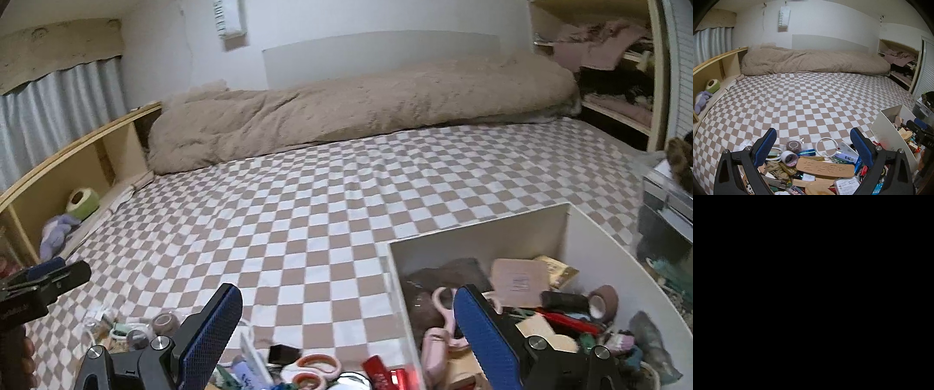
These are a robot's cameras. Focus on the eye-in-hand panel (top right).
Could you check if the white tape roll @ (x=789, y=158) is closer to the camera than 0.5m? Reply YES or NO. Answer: YES.
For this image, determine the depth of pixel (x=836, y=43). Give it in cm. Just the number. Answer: 99.8
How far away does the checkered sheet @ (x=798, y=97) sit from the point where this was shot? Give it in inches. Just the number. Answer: 20.8
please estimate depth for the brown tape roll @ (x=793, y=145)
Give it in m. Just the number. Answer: 0.268
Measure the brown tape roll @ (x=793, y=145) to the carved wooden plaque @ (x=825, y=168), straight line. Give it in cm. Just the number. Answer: 12.2
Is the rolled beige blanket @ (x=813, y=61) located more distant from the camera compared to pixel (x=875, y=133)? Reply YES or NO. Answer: YES.
